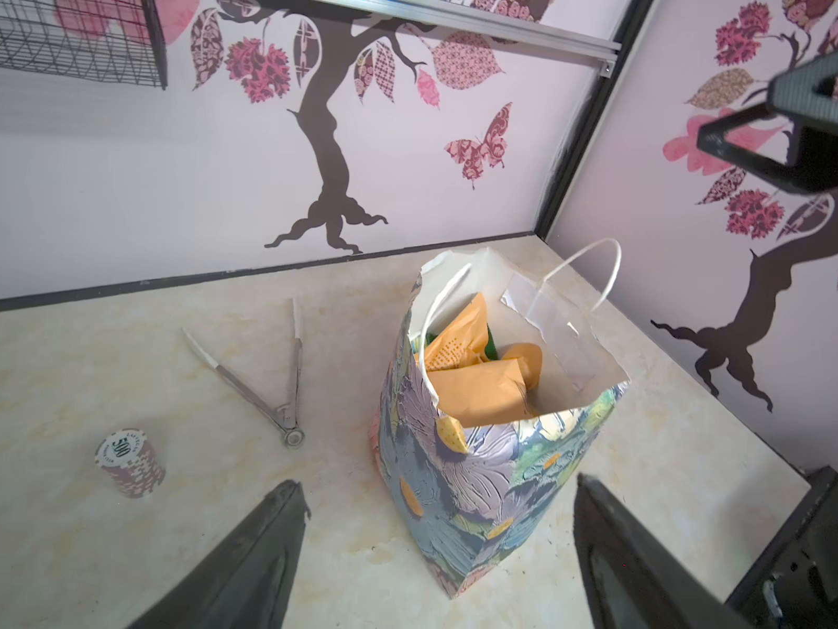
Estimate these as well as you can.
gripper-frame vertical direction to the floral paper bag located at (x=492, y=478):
down
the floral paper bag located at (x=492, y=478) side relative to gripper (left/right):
right
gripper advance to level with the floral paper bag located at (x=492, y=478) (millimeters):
98
